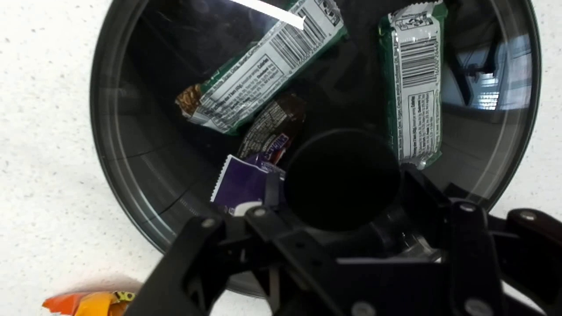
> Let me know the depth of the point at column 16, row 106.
24.5 cm
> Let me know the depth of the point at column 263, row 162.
23.8 cm
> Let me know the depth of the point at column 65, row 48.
23.1 cm
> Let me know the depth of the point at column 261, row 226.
11.0 cm
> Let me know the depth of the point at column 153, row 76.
24.3 cm
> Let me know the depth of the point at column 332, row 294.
7.4 cm
